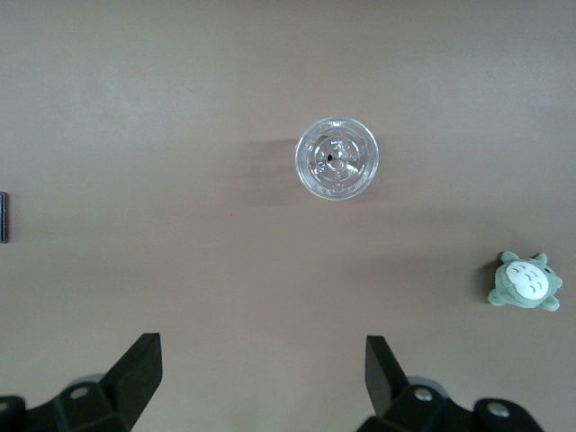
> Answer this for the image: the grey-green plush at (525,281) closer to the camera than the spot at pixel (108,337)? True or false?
true
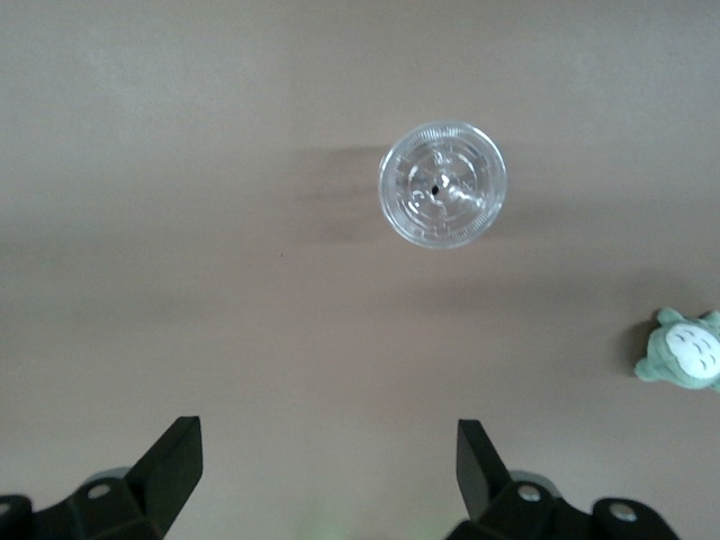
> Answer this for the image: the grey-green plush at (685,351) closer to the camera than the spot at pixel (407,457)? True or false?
true
